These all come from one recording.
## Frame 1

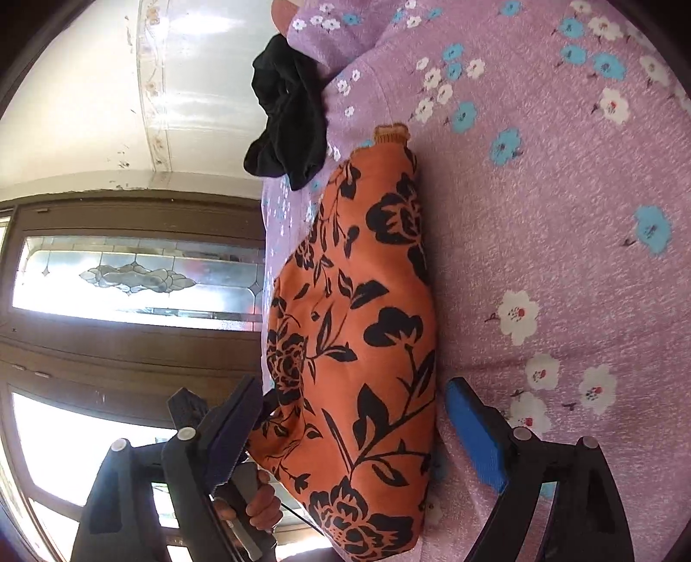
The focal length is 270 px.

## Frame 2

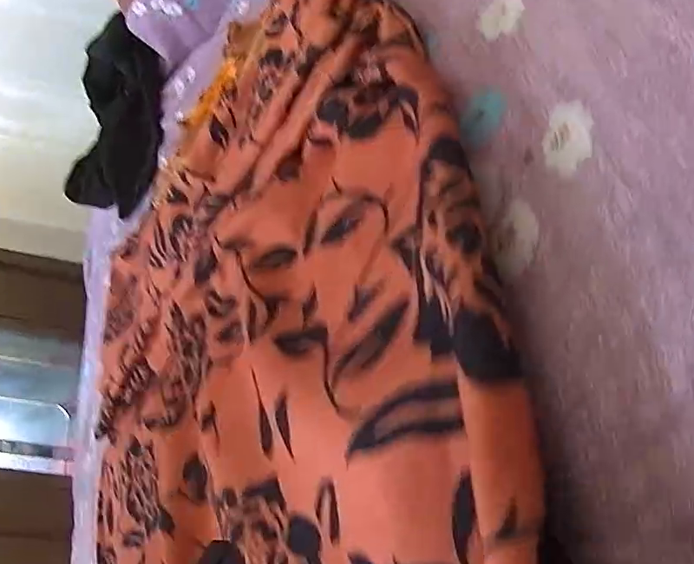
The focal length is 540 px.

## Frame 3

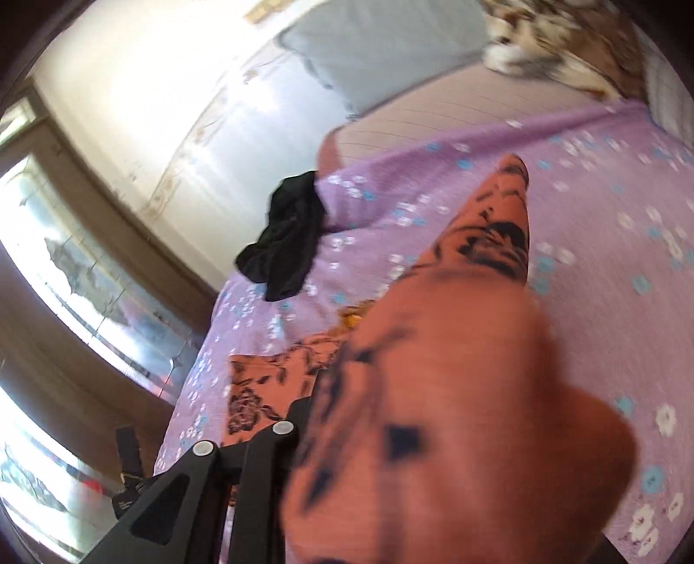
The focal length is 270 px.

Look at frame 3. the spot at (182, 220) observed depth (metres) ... 1.021
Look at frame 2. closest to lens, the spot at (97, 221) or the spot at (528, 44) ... spot at (528, 44)
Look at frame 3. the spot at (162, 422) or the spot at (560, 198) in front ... spot at (560, 198)
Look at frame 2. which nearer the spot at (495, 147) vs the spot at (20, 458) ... spot at (495, 147)
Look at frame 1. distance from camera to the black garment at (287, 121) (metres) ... 0.363
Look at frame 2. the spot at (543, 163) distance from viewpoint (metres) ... 0.145
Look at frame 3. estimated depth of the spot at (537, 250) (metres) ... 0.264
